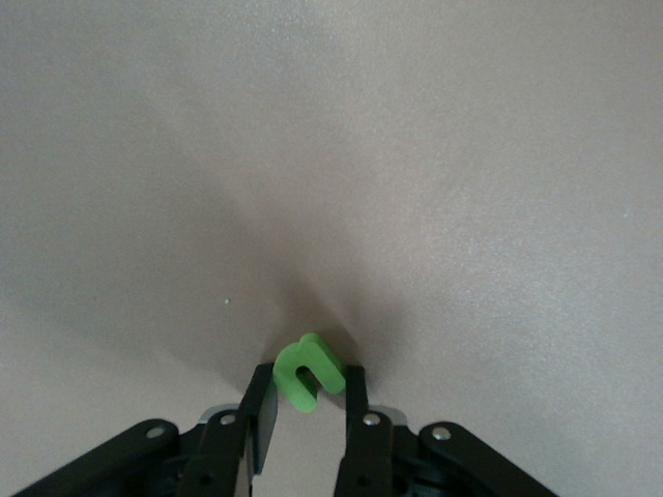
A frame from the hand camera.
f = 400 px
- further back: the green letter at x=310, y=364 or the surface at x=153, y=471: The green letter at x=310, y=364
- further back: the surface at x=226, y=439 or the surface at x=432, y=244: The surface at x=432, y=244
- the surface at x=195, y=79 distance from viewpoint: 0.133 metres
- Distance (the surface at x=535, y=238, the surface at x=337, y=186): 0.072 metres
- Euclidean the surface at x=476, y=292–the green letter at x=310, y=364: 0.065 metres
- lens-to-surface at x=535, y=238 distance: 0.141 metres
